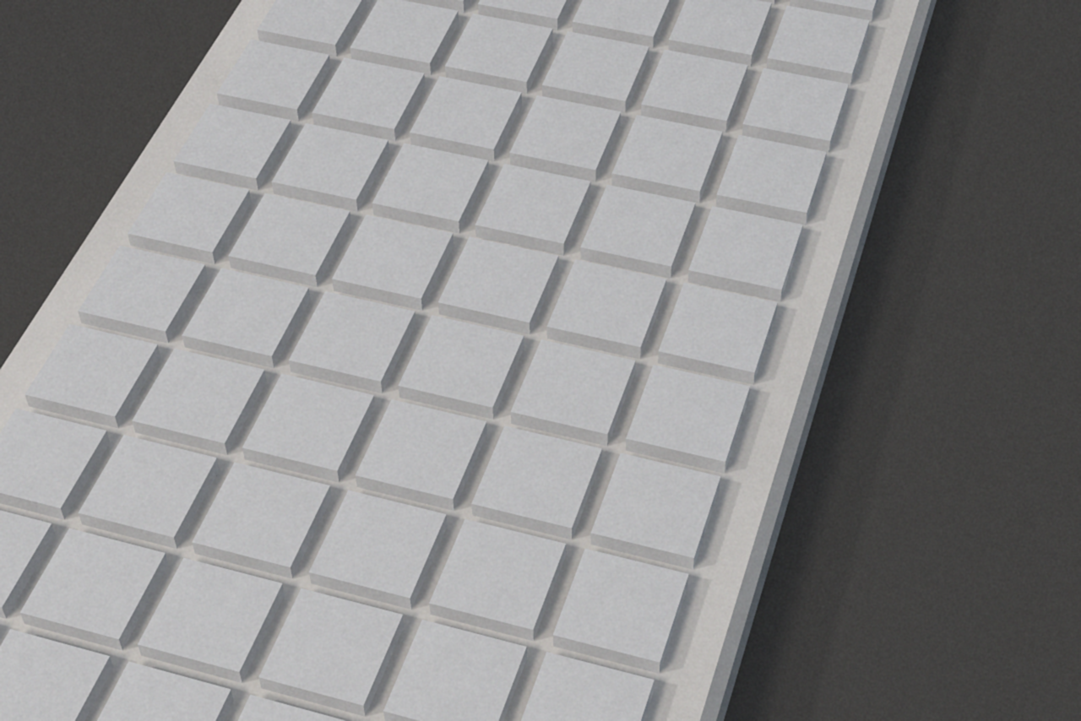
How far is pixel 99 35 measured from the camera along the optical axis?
403mm

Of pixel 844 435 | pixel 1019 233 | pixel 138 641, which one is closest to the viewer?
pixel 138 641

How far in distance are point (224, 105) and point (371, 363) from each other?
0.074 meters

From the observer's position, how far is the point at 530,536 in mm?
297

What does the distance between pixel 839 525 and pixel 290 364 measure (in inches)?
3.65

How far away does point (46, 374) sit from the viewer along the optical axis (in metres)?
0.321

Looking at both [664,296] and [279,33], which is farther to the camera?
[279,33]

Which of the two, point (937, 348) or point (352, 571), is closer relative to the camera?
point (352, 571)

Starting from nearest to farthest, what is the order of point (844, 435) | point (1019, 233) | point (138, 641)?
point (138, 641)
point (844, 435)
point (1019, 233)

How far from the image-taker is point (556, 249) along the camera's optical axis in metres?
0.339

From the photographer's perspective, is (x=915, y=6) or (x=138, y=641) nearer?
(x=138, y=641)

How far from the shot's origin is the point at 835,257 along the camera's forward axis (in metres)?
0.338

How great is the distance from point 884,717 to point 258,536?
0.098 meters

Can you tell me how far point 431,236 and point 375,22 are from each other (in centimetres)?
5.9

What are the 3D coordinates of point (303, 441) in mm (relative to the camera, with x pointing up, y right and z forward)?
(-13, -37, 310)

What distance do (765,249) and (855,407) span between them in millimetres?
31

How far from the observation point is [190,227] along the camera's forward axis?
1.122ft

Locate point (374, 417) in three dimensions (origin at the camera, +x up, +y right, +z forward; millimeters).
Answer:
(-9, -27, 317)

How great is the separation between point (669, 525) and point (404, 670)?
0.046m

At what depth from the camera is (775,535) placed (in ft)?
1.017

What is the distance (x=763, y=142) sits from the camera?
35.3 centimetres

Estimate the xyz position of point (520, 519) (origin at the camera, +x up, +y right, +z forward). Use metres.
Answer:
(-0.024, -0.003, 0.300)

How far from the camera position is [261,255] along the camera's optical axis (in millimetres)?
337
